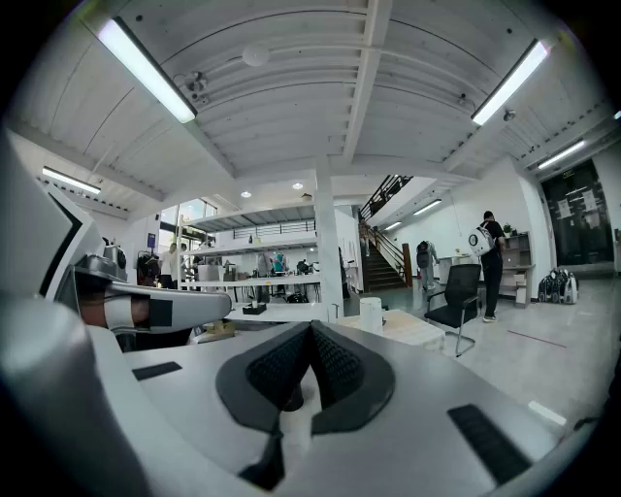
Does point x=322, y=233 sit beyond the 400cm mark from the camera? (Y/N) N
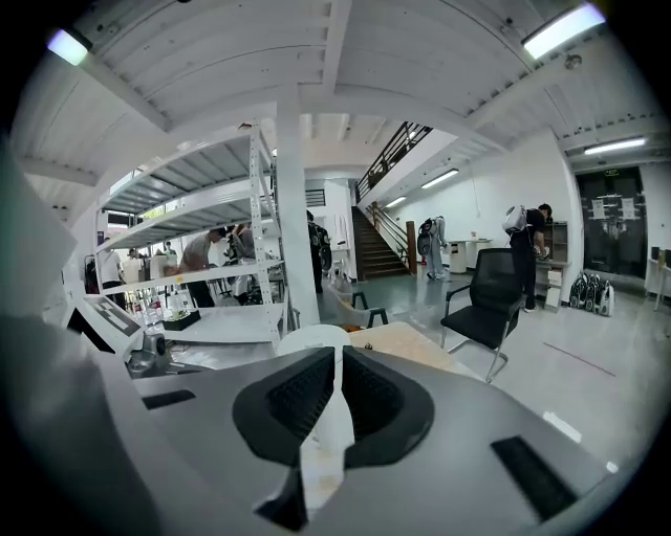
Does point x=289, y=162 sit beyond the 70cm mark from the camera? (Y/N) Y
